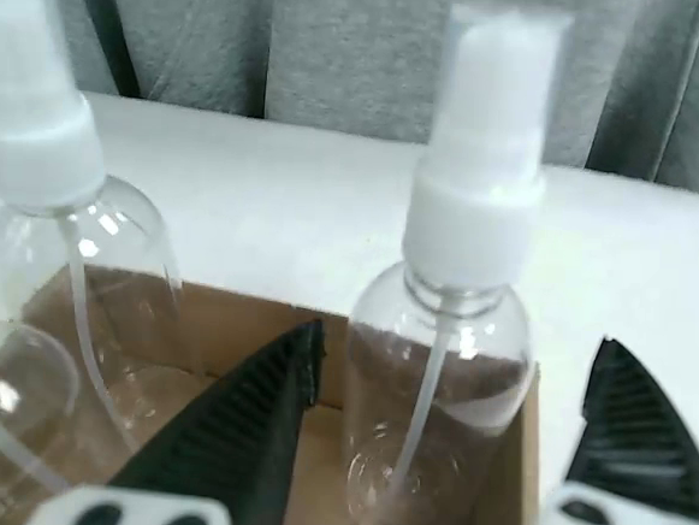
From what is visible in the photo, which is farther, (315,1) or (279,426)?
(315,1)

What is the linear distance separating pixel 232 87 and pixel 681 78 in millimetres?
244

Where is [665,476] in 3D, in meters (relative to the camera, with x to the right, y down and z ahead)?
(0.047, 0.031, 0.079)

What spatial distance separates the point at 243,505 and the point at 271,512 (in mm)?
16

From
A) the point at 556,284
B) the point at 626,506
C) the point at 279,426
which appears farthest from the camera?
the point at 556,284

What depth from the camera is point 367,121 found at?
30.6 centimetres

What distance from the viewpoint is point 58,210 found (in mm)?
116

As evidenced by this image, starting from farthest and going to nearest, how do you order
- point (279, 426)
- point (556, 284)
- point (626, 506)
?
point (556, 284) → point (279, 426) → point (626, 506)

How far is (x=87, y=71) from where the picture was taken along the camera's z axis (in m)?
0.351

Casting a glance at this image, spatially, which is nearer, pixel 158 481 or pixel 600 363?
pixel 158 481

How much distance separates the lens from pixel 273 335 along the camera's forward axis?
180mm

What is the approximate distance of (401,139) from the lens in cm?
31.0

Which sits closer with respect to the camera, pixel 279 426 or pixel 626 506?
pixel 626 506

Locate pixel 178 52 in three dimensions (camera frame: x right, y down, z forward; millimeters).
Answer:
(-101, -124, 326)

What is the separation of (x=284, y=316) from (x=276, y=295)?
0.069 m

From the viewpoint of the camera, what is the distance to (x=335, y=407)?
20.0cm

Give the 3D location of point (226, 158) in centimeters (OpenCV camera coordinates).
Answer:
(-6.9, -5.9, 30.9)

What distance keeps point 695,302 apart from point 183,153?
0.904ft

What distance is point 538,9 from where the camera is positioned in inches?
9.59

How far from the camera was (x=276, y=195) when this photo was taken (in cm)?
29.0

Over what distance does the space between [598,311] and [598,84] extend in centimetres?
10.9

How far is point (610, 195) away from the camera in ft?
0.991

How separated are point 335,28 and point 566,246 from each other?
0.160m
